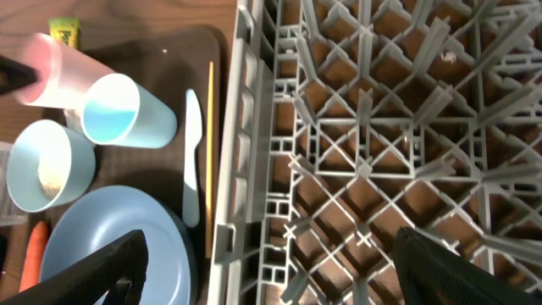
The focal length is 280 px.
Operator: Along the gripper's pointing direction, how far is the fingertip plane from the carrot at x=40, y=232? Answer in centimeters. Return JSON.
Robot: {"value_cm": 22.3}
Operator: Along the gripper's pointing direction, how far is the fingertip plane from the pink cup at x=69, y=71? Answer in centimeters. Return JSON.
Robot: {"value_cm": 22.5}
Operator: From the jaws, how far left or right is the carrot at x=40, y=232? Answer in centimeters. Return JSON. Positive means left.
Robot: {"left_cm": 31.9}
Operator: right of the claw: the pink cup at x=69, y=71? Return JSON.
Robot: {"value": false}
